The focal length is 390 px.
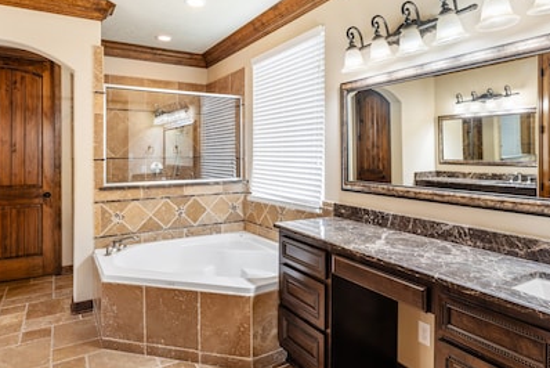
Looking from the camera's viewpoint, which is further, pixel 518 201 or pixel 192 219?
pixel 192 219

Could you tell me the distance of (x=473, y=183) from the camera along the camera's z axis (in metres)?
1.92

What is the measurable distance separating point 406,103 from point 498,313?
127cm

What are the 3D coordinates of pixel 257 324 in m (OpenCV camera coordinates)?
(-0.11, 0.87, 2.51)

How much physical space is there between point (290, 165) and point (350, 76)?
3.27 feet

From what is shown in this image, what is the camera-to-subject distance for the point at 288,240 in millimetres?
2410

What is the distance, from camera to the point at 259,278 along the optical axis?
8.44ft

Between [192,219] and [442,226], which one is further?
[192,219]

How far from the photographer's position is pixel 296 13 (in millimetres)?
3004

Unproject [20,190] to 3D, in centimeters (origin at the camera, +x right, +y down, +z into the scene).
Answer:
(-271, 5, 409)

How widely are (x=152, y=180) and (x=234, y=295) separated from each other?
1745mm

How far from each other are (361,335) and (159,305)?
1312 mm

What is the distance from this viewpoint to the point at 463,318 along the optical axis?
56.0 inches

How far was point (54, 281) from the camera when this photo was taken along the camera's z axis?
414 cm

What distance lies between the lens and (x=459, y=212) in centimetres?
198

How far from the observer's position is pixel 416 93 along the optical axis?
215 cm

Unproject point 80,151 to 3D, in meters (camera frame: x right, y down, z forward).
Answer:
(-1.64, -0.28, 3.22)

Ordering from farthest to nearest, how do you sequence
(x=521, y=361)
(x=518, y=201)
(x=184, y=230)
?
(x=184, y=230) > (x=518, y=201) > (x=521, y=361)

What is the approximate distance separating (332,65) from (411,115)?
784 mm

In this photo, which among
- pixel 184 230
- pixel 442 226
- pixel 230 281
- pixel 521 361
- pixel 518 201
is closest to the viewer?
pixel 521 361

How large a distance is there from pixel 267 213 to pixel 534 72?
244cm

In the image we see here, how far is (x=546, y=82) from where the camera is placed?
1599mm

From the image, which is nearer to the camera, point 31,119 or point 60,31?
point 60,31
